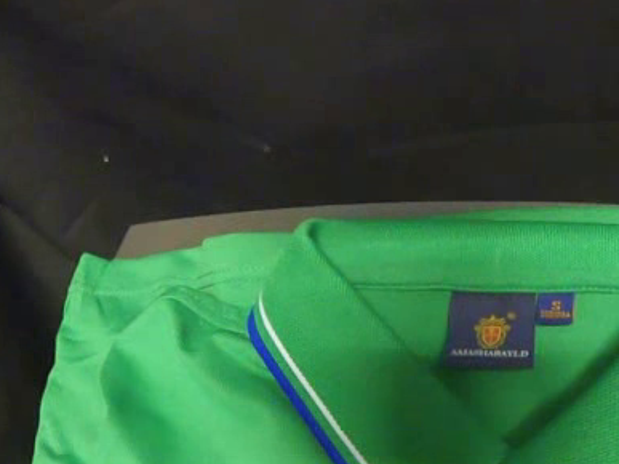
the point at x=435, y=335 depth value: 0.171 m.
the point at x=267, y=114 vs the point at x=263, y=352 closest: The point at x=263, y=352.
range to the point at x=232, y=176: 0.849 m.
range the point at x=435, y=335 to the point at x=608, y=416: 0.067 m.
depth excess of the point at x=191, y=424 over the point at x=608, y=416: 0.060 m.
spatial distance the point at x=191, y=424 to the point at x=232, y=176: 0.696 m.
camera range to the point at x=250, y=268: 0.231 m.
